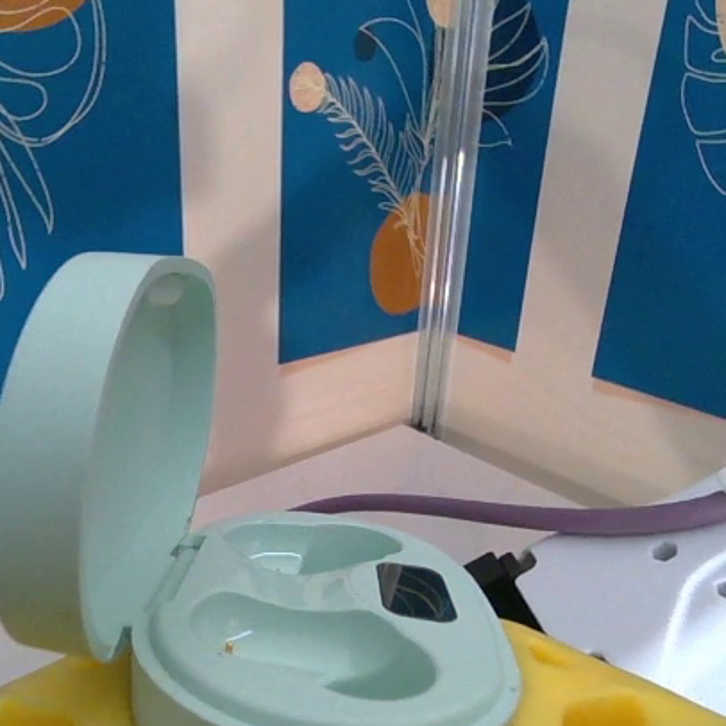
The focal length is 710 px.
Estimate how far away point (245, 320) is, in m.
0.79
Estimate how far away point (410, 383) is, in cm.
103.2
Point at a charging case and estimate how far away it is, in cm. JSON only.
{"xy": [392, 658], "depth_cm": 6.9}
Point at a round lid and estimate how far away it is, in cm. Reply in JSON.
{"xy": [58, 480], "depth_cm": 5.4}
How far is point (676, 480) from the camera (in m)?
0.80
